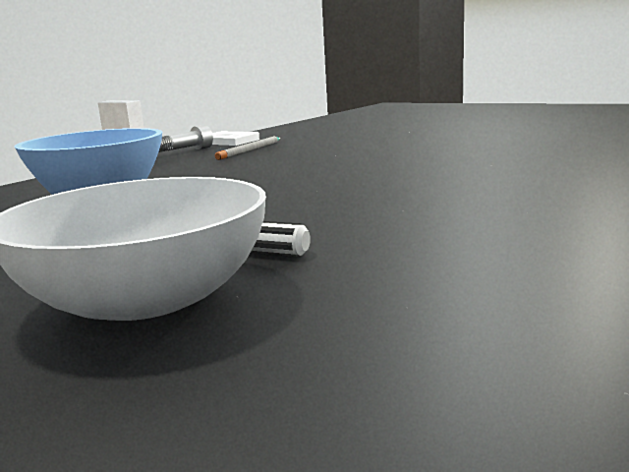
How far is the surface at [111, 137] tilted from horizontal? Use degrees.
~73 deg

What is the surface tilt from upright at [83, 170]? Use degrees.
~26 deg

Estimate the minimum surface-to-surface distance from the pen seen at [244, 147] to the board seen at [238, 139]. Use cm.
~4 cm

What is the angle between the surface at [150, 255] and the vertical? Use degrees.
~9 deg

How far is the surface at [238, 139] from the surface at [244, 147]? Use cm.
~8 cm

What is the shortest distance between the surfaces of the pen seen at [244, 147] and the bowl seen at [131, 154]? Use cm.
~17 cm

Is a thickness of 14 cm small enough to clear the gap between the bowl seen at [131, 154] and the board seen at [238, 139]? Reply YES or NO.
YES

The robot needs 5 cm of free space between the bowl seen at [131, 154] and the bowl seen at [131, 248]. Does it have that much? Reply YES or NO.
YES

